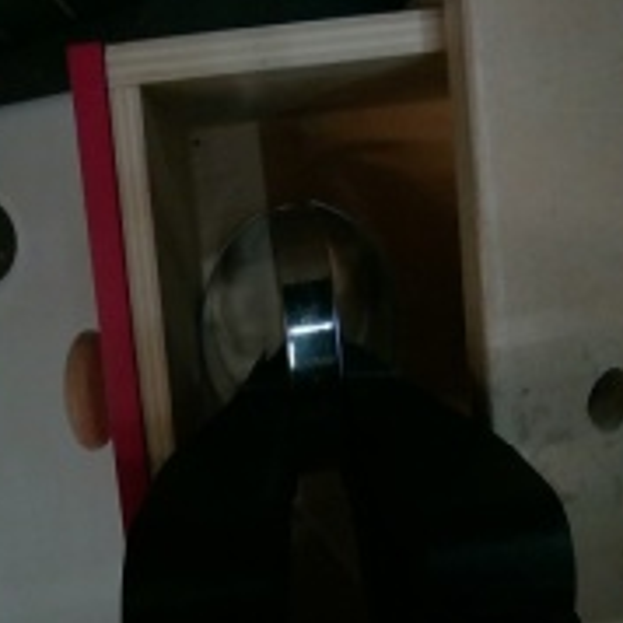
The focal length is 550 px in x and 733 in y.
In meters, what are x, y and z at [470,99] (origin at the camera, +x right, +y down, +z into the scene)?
(0.027, -0.027, 0.096)

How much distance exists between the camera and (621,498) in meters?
0.104

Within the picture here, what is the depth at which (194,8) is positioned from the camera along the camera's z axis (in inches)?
7.37

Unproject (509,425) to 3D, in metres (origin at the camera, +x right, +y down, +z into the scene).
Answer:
(0.035, 0.015, 0.100)

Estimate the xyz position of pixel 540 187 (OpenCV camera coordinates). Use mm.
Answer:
(40, -16, 97)

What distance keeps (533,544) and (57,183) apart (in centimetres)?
17.1

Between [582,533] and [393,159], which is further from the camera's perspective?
[393,159]

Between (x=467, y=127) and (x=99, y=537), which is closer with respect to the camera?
(x=467, y=127)

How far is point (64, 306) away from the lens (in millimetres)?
188

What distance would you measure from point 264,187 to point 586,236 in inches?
4.25

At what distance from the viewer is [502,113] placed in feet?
0.313

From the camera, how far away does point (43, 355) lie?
0.189 meters

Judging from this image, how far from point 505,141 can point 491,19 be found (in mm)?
16

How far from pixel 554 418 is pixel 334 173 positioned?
104mm

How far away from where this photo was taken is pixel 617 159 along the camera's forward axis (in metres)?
0.099

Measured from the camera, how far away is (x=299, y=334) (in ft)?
0.374

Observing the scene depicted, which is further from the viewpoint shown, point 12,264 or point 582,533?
point 12,264

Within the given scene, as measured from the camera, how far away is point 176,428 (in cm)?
10.5

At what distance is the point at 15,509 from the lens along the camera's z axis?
191mm

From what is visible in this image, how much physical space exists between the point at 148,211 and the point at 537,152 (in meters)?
0.069
